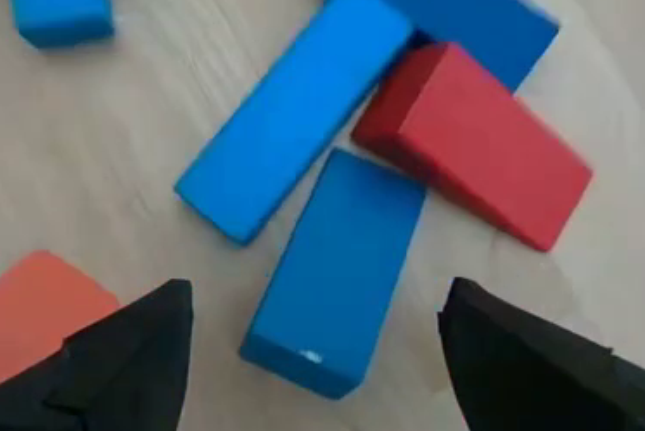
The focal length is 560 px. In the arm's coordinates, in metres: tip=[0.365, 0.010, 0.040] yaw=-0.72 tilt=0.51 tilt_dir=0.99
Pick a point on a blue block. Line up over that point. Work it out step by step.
Blue block: pixel (334, 270)
Going straight down, the gripper lands at: (321, 297)
Error right in the picture ≈ 0.003 m
Error up in the picture ≈ 0.007 m
Picture right, in the arm's axes = (cos(yaw), sin(yaw)) = (cos(-0.72), sin(-0.72)) = (0.752, -0.659)
Picture up, in the arm's axes = (-sin(yaw), cos(yaw)) = (0.659, 0.752)
Move = error right × picture right + error up × picture up = 0.003 × (0.752, -0.659) + 0.007 × (0.659, 0.752) = (0.007, 0.003) m
Goal = tip + move = (0.365, 0.010) + (0.007, 0.003) = (0.372, 0.013) m
Distance to move = √(0.007² + 0.003²) = 0.008 m
Lined up to begin with (within 0.02 m)? 0.008 < 0.02, so yes
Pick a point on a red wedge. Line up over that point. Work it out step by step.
Red wedge: pixel (474, 144)
Going straight down, the gripper lands at: (321, 297)
Error right in the picture ≈ 0.040 m
Error up in the picture ≈ 0.039 m
Picture right, in the arm's axes = (cos(yaw), sin(yaw)) = (cos(-0.72), sin(-0.72)) = (0.752, -0.659)
Picture up, in the arm's axes = (-sin(yaw), cos(yaw)) = (0.659, 0.752)
Move = error right × picture right + error up × picture up = 0.040 × (0.752, -0.659) + 0.039 × (0.659, 0.752) = (0.056, 0.003) m
Goal = tip + move = (0.365, 0.010) + (0.056, 0.003) = (0.421, 0.013) m
Distance to move = √(0.056² + 0.003²) = 0.056 m
Lined up to begin with (within 0.02 m)? 0.056 ≥ 0.02, so no
